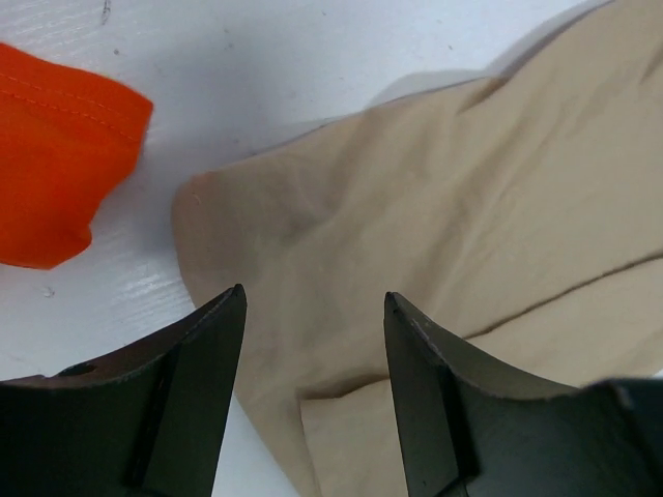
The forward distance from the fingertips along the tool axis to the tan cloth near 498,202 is 10 cm.
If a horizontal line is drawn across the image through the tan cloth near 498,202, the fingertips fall below it.
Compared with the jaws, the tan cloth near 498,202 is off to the right.
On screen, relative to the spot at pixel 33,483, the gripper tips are higher.
